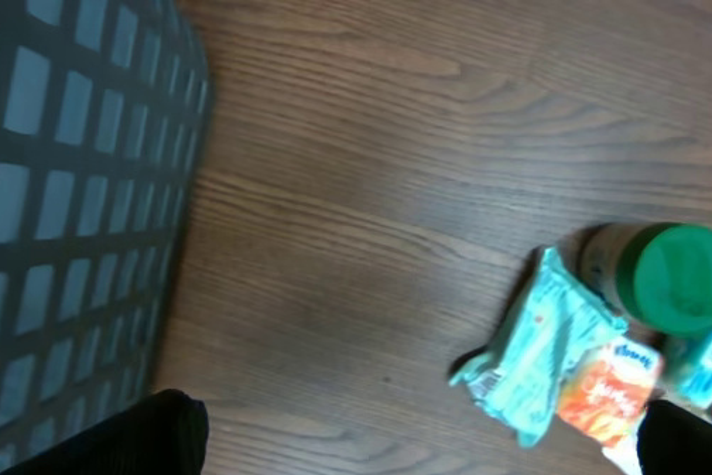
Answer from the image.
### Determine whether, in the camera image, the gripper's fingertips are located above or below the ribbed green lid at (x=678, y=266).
Below.

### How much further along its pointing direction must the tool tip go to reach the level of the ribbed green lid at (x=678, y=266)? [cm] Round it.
16 centimetres.

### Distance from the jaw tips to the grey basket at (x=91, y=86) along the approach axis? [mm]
113 millimetres.

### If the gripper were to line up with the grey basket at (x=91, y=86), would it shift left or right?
Left.

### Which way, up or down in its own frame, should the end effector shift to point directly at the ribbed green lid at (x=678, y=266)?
Down.

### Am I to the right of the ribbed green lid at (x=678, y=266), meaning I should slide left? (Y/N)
N.

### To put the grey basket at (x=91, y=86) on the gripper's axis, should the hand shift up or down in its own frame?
Up.

